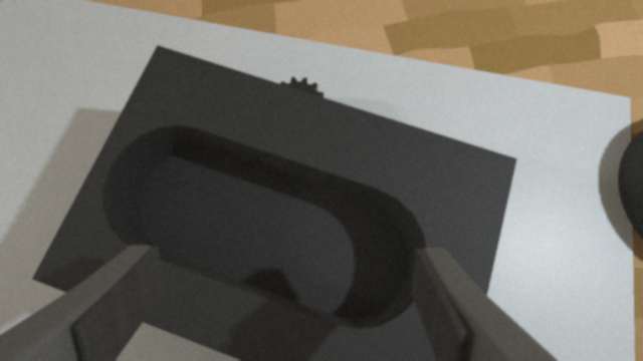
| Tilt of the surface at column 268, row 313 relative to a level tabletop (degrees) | 0 |
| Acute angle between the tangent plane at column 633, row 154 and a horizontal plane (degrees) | 90 |
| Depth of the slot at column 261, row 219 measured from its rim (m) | 0.026 |
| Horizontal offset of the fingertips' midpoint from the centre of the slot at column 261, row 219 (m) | 0.021 |
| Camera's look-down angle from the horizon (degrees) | 75 |
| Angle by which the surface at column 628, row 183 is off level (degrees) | 90 |
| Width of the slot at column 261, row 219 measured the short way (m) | 0.048 |
